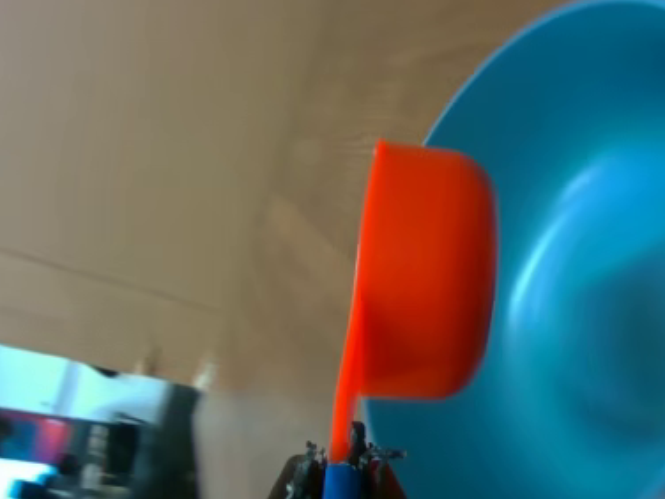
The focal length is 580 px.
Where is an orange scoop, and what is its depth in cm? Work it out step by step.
Position in the image: (425, 245)
Endpoints: (353, 300), (488, 320)
Size in pixels = √((488 − 353)² + (320 − 300)²) = 136 px
True size ≈ 2.8 cm
Distance = focal length × true size / size in pixels = 580 × 2.8 / 136 = 11.9 cm
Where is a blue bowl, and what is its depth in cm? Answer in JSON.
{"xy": [605, 117], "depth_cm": 21.0}
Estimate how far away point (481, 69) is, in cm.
21.0
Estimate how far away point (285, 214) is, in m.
0.800
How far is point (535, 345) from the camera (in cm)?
23.7
